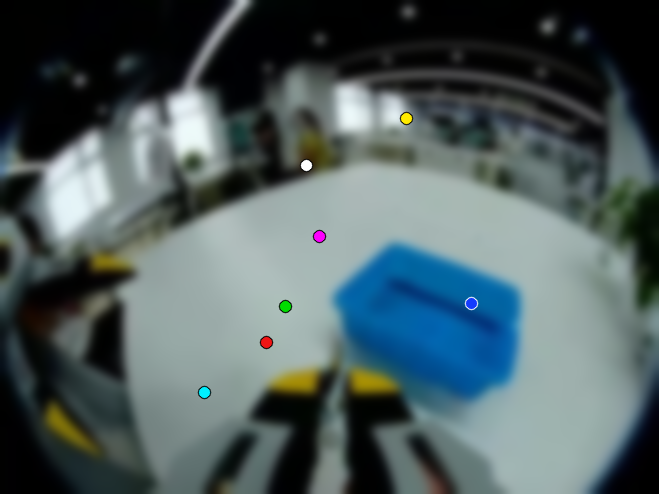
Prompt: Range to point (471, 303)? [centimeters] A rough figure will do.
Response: Point (471, 303) appears at a camera distance of 21 cm.

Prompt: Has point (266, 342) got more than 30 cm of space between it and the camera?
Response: nope

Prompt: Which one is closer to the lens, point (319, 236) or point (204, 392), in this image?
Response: In this photo, of point (319, 236) and point (204, 392), the one closer to the camera is point (204, 392).

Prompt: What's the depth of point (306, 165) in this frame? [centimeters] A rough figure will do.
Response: The picture puts point (306, 165) at a depth of 179 cm.

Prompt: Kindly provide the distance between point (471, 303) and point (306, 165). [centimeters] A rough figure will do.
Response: Point (471, 303) and point (306, 165) are 186 cm apart.

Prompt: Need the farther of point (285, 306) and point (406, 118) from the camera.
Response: Looking at point (285, 306) and point (406, 118), the one further back is point (406, 118).

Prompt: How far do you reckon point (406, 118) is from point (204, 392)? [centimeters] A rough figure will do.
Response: The 3D distance between point (406, 118) and point (204, 392) comes to 681 cm.

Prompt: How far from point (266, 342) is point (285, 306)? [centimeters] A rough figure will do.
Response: Going straight from point (285, 306) to point (266, 342) covers 6 cm.

